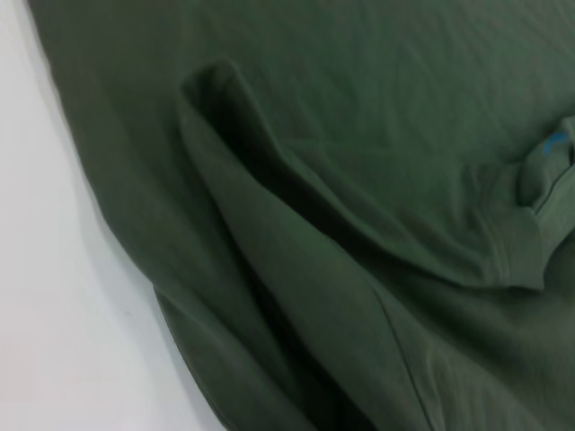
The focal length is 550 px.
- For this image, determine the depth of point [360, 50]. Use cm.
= 32
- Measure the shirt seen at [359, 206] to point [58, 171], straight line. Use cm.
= 13
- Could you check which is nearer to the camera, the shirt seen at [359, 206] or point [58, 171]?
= point [58, 171]
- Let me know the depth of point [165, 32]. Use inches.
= 10
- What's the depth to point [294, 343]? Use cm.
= 22
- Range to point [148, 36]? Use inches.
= 10
